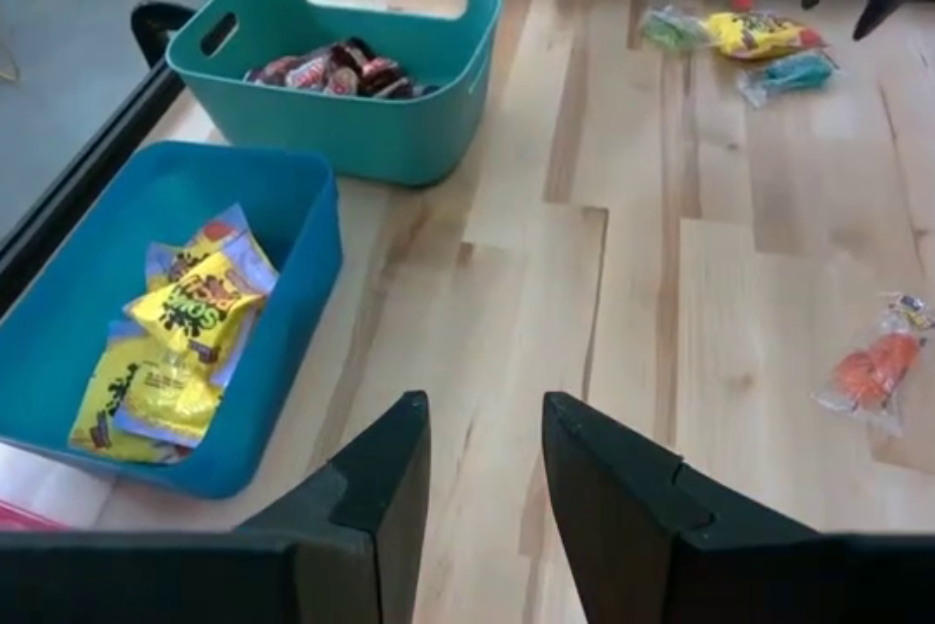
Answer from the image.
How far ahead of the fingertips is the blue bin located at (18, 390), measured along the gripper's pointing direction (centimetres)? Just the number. 14.3
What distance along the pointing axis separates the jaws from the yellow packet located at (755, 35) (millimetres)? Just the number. 370
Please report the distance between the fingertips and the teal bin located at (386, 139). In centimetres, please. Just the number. 26.3
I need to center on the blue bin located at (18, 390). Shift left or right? left
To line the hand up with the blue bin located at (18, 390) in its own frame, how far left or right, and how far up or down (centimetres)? 21.3 left, 7.0 down
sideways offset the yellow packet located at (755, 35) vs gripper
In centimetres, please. 22.9 right
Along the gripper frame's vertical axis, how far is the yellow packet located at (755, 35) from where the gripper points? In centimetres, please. 11.2 up
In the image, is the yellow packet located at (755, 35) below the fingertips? no
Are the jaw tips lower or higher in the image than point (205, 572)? higher
